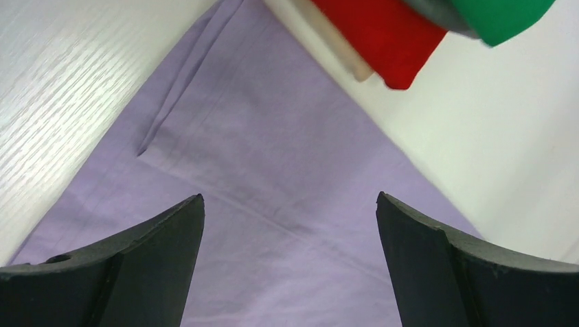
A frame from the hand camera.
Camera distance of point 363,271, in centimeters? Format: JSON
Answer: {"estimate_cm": 30.5}
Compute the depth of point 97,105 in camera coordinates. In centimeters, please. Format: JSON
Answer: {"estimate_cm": 17.5}
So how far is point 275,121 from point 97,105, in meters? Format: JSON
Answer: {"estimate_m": 0.112}
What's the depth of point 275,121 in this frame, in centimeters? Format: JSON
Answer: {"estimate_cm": 22.1}
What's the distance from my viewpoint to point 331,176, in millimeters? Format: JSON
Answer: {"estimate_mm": 255}
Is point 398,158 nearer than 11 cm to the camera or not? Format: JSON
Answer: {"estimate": false}
